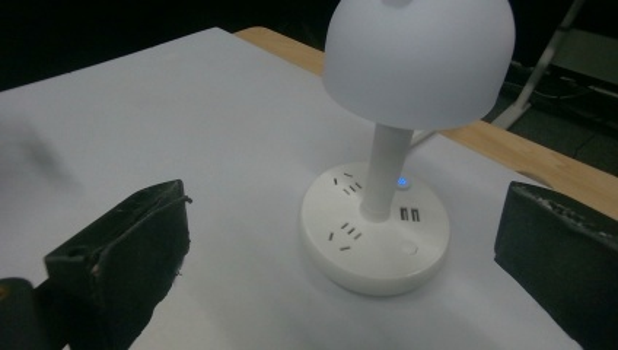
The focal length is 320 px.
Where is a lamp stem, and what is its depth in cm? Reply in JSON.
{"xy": [391, 137], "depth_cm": 18.7}
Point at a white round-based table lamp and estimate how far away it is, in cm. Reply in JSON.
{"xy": [417, 60], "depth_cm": 12.6}
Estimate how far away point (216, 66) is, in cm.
46.9
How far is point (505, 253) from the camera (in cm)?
8.3
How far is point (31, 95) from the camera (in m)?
0.40
